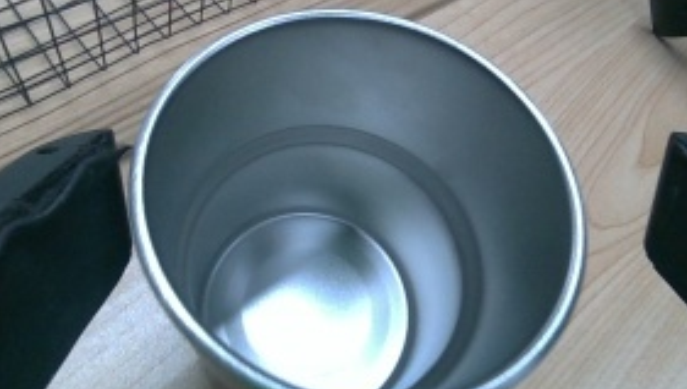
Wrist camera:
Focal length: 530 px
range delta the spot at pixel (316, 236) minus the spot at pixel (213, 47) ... 0.07m
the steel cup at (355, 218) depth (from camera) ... 0.17m
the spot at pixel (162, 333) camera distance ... 0.15m
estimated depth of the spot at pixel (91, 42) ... 0.19m
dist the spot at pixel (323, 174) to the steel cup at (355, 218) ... 0.02m
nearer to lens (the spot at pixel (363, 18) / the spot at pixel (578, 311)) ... The spot at pixel (363, 18)
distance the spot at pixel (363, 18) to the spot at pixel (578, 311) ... 0.13m
